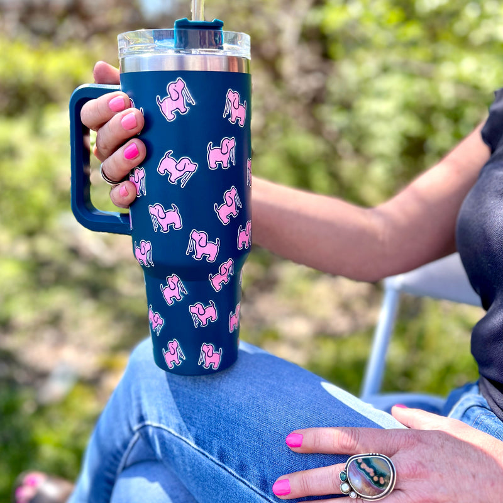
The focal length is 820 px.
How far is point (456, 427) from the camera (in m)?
0.65
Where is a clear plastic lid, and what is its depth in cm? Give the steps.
Location: (183, 43)
Edge pixels: (118, 43), (249, 43)
Size in pixels = 249 - 118 = 131 px
Real size ≈ 9.5 cm
Depth = focal length · real size / size in pixels = 820 · 9.5 / 131 = 59.5 cm
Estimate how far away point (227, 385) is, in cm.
69.9
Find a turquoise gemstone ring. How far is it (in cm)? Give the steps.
Location: (368, 476)
Edge pixels: (341, 481), (395, 472)
Size in pixels = √((395 - 341)² + (481 - 472)²) = 55 px
Real size ≈ 4.1 cm
Depth = focal length · real size / size in pixels = 820 · 4.1 / 55 = 61.1 cm
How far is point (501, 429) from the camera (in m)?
0.68
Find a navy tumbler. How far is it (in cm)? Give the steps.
Location: (183, 185)
Edge pixels: (176, 22), (191, 374)
Size in pixels = √((191 - 176)² + (374 - 22)²) = 352 px
Real size ≈ 26.3 cm
Depth = focal length · real size / size in pixels = 820 · 26.3 / 352 = 61.3 cm
